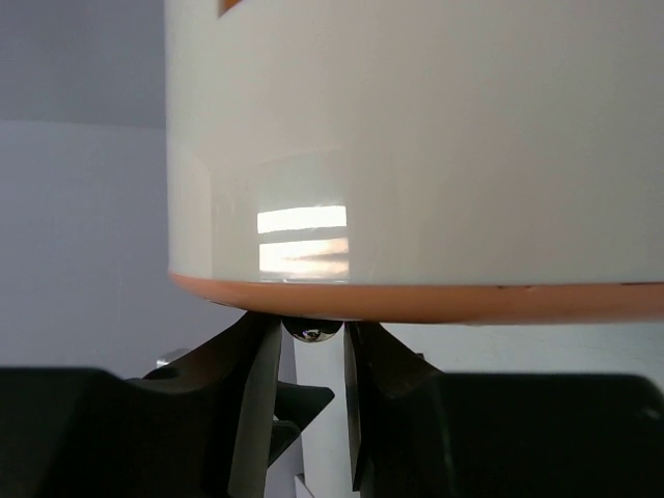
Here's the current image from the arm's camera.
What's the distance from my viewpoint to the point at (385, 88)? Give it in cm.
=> ~6.8cm
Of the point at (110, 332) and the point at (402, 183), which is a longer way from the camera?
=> The point at (110, 332)
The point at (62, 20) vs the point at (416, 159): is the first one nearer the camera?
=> No
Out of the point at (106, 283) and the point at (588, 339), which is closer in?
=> The point at (588, 339)
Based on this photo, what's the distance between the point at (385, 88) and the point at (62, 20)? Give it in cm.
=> ~60.8cm
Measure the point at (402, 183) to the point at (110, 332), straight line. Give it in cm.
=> ~81.7cm
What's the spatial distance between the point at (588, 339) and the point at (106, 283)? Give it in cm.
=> ~76.3cm
